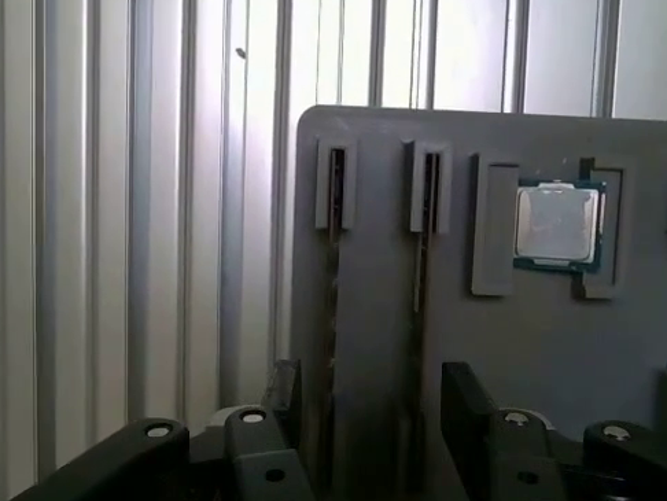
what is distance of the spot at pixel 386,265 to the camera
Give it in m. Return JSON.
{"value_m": 0.23}
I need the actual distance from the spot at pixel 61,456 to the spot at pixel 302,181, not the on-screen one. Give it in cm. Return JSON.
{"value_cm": 16}
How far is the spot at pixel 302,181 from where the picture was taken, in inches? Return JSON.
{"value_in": 9}
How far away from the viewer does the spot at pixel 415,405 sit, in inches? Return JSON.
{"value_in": 9}
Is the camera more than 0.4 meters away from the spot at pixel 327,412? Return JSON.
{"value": false}
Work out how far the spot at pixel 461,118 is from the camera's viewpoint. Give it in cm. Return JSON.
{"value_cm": 22}
